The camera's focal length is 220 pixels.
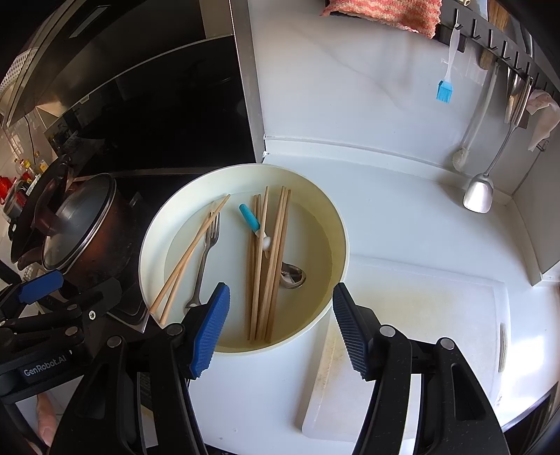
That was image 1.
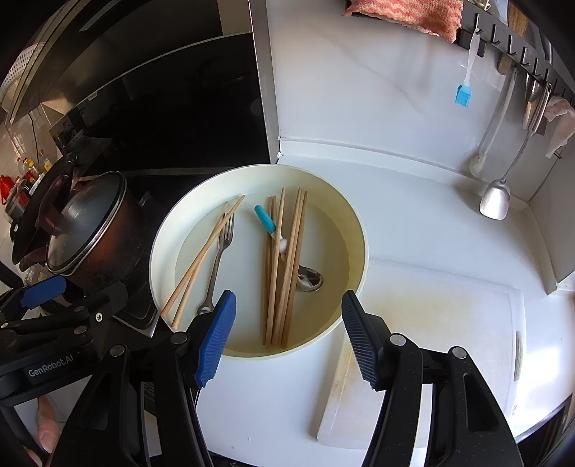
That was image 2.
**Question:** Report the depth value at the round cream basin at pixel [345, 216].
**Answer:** 30.7 cm.

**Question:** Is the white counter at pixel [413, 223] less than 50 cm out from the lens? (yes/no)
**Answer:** Yes.

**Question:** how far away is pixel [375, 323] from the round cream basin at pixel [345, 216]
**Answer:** 24.0 cm.

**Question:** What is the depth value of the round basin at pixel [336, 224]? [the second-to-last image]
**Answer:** 28.6 cm.

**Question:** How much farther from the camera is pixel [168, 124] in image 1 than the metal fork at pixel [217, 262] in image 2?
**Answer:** 5.1 cm.

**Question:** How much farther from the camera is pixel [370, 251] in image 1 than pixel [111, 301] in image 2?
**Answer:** 22.9 cm.

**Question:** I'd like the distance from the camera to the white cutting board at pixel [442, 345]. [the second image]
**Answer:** 23.7 cm.

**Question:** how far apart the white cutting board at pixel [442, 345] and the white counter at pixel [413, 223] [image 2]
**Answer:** 22.3 cm.

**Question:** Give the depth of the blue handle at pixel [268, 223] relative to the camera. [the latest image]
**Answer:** 32.3 cm.

